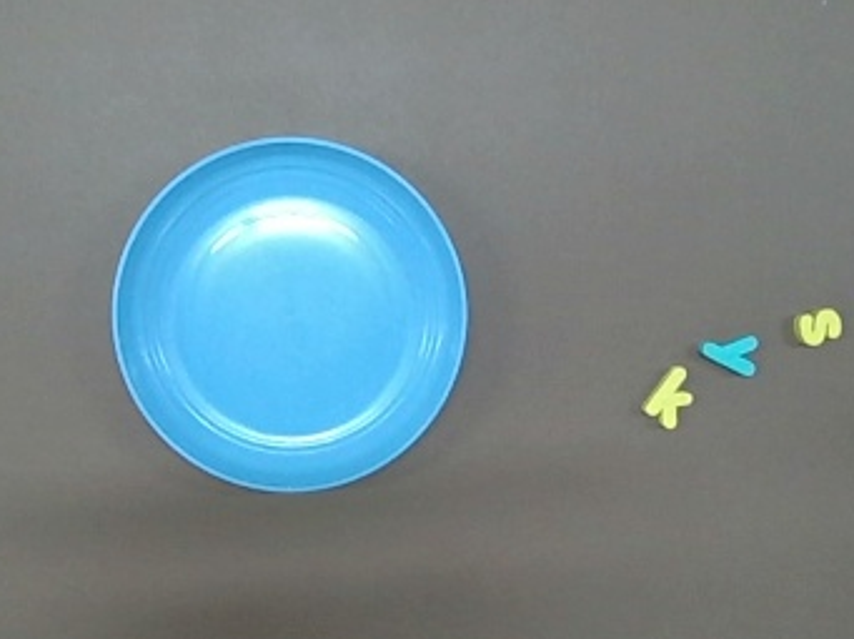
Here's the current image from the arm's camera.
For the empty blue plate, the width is 20 cm.
